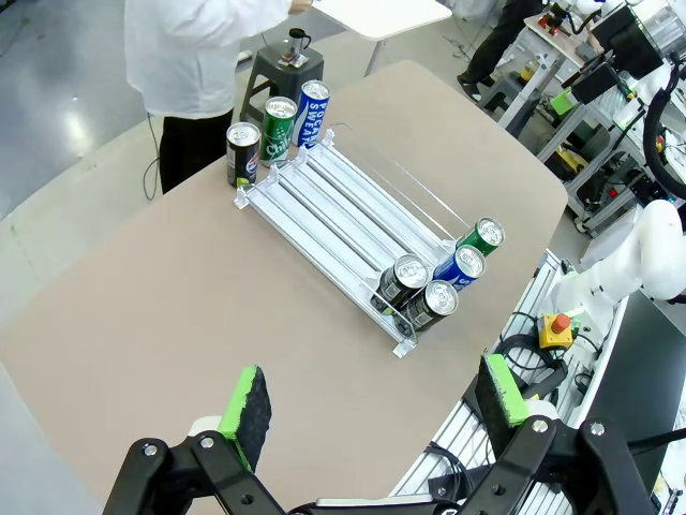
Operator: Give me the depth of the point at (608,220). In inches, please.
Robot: 82 in or so.
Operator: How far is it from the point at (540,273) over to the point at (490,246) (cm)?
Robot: Best guess: 50 cm.
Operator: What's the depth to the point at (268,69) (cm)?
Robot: It's 155 cm away.
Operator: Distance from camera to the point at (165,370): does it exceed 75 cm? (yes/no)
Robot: No
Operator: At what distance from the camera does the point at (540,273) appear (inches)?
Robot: 38 in.
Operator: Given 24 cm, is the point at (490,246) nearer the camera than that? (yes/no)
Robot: No
